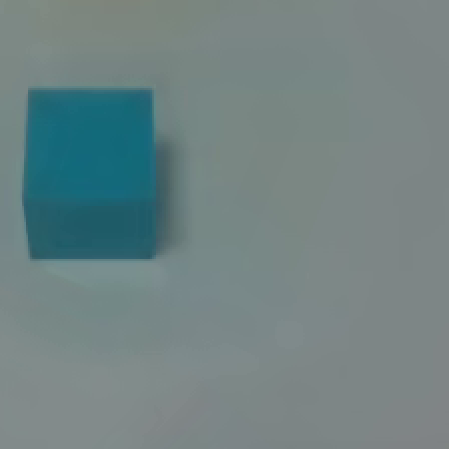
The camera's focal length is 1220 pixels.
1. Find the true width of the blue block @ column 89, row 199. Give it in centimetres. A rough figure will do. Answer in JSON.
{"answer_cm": 4}
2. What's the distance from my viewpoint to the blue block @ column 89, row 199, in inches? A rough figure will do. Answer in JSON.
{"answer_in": 15}
